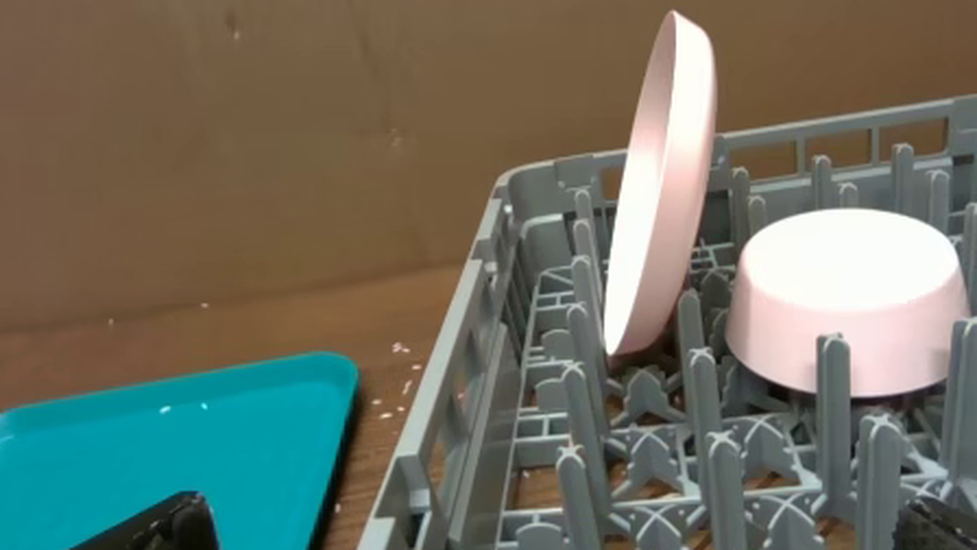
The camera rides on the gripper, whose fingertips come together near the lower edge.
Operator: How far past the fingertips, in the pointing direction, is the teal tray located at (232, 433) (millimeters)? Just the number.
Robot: 297
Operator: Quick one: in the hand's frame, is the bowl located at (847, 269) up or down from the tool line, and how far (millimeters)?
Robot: 60 down
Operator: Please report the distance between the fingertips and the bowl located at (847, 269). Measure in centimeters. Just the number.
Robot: 26.5
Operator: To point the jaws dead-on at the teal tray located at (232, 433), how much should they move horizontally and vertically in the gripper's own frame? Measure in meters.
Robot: 0.208 to the left, 0.210 down
